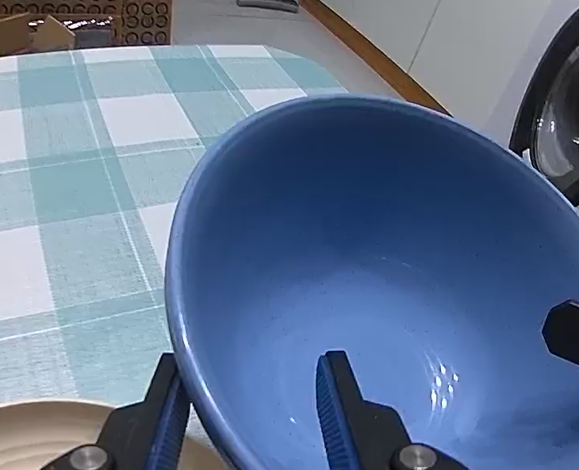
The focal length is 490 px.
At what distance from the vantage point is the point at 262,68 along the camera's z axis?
1.783 ft

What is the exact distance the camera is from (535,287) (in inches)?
7.48

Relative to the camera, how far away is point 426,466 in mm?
77

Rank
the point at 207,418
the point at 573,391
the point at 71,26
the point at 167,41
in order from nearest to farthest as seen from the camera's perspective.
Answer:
the point at 207,418 → the point at 573,391 → the point at 71,26 → the point at 167,41

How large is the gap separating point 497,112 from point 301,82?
83.9 centimetres

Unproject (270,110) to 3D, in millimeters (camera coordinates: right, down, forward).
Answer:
(-6, -43, 164)

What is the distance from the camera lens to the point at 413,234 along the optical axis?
211 millimetres

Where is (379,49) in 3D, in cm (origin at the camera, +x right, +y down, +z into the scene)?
(33.6, -67.6, 167.1)

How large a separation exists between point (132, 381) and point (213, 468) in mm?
80

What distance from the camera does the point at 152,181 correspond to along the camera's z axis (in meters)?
0.366

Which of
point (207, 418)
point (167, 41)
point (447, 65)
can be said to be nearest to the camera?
point (207, 418)

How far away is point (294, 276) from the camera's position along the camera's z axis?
0.191m

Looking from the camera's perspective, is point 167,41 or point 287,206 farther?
point 167,41

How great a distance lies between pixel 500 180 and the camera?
0.195 metres

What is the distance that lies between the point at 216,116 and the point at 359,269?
289mm

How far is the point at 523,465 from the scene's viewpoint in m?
0.150

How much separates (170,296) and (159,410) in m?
0.027

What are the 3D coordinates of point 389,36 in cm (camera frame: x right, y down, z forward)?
(36.3, -70.5, 161.4)

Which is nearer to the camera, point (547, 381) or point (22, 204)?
point (547, 381)

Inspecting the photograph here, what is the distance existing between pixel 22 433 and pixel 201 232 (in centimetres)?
14.0

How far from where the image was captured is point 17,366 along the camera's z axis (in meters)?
0.233

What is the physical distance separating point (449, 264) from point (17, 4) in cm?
111.3

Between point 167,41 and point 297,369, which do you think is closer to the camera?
point 297,369
